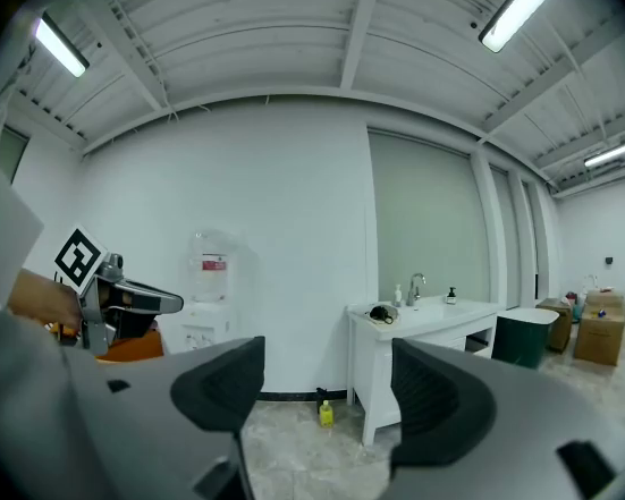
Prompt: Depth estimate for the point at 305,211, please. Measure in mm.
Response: From the viewpoint of this photo, the point at 305,211 is 1317 millimeters away.

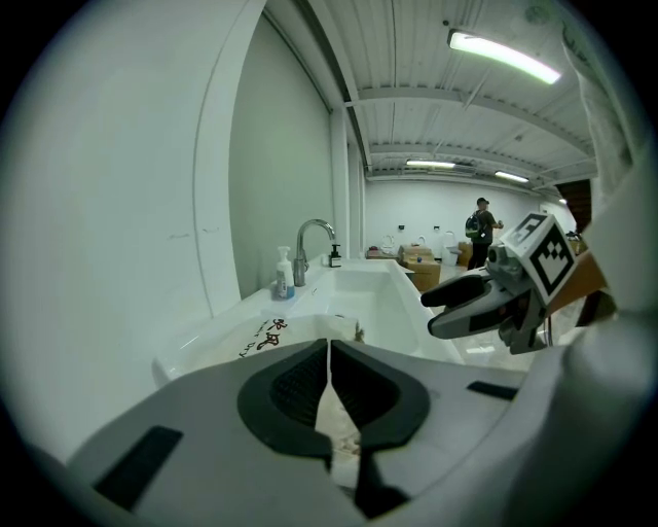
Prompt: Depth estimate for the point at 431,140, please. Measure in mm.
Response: From the viewpoint of this photo, the point at 431,140 is 2475 millimeters away.

